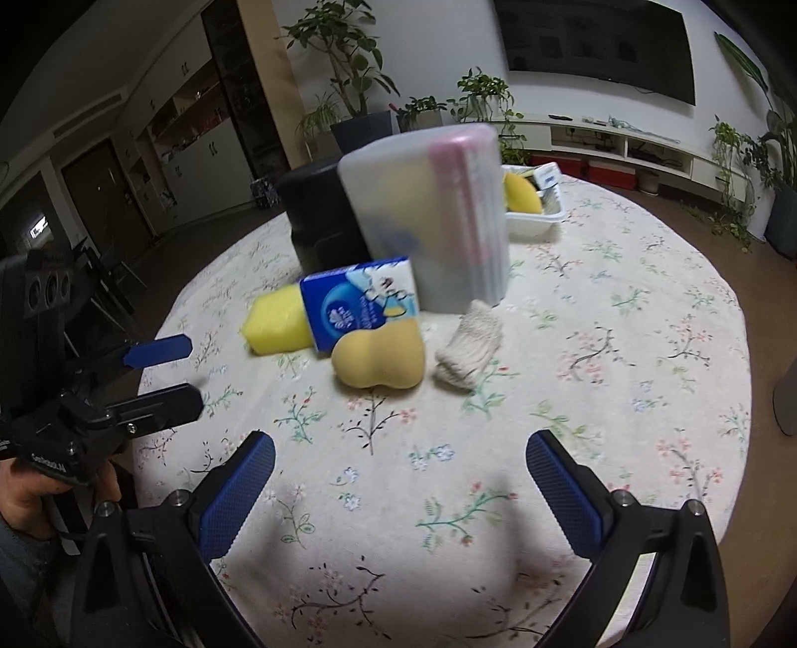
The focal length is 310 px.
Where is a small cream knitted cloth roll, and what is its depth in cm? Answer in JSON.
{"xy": [468, 347], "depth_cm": 16.7}
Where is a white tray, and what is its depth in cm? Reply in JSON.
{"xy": [536, 222], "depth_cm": 25.3}
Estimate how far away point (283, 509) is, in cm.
13.9
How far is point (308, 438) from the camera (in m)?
0.17
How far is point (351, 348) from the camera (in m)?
0.17
